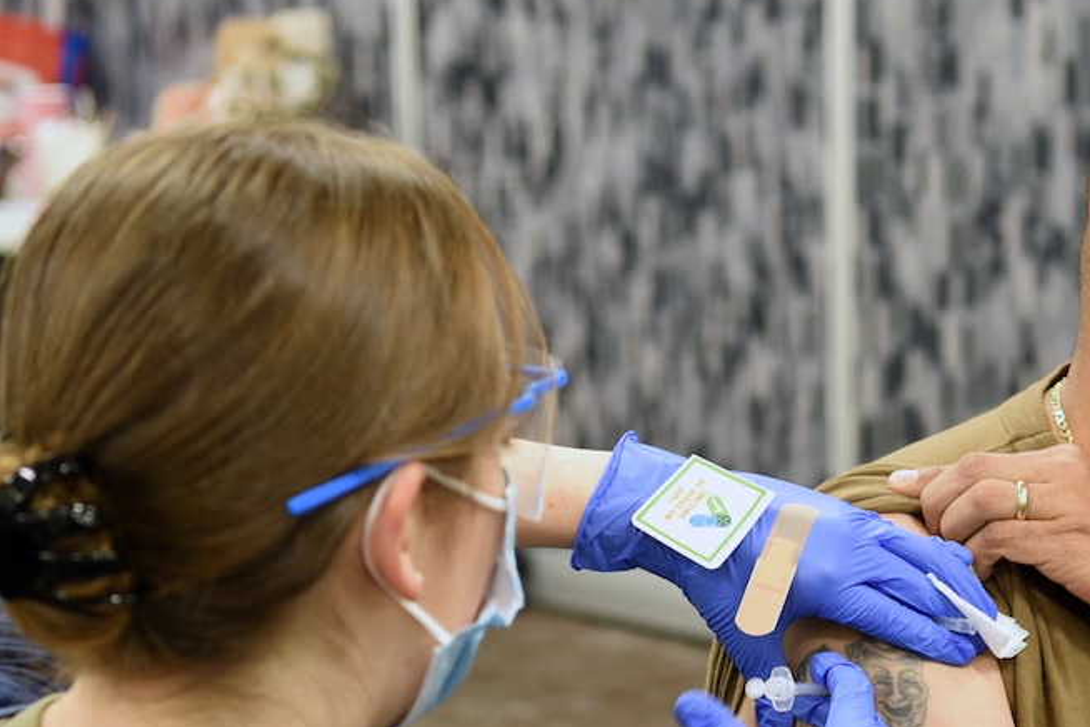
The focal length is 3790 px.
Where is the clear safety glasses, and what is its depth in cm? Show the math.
Position in the image: (464, 427)
Edges: (287, 511), (569, 379)
Size in the image = √((569 − 287)² + (511 − 379)²) = 311 px
Physical size ≈ 11.9 cm
Depth = focal length × physical size ÷ size in the image = 3790 × 11.9 ÷ 311 = 145.0 cm
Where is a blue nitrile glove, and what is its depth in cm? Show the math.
Position in the image: (824, 579)
Edges: (587, 514), (995, 609)
Size in the image = √((995 − 587)² + (609 − 514)²) = 419 px
Physical size ≈ 19.2 cm
Depth = focal length × physical size ÷ size in the image = 3790 × 19.2 ÷ 419 = 173.7 cm
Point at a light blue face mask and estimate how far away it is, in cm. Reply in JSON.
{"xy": [475, 629], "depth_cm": 145.3}
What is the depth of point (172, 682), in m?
1.388
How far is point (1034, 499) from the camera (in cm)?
177.3
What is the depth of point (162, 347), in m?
1.342
